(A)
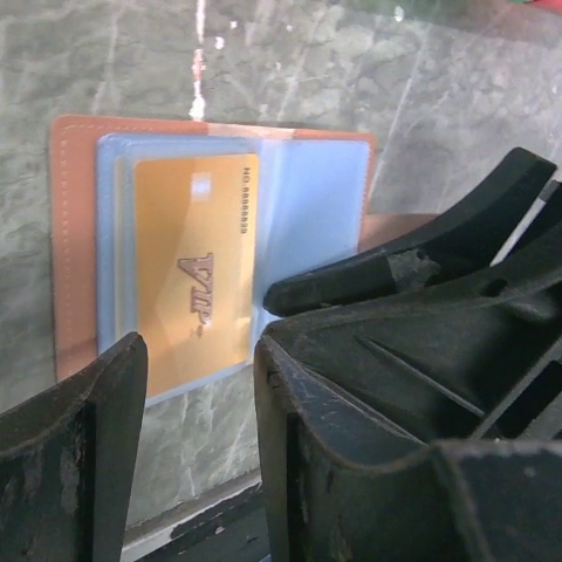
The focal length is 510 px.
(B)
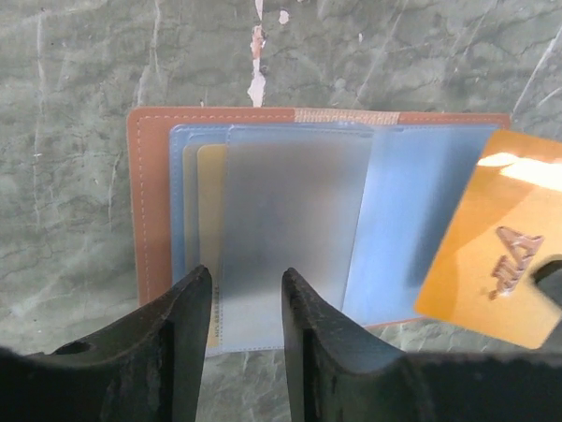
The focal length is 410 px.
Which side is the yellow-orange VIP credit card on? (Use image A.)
left
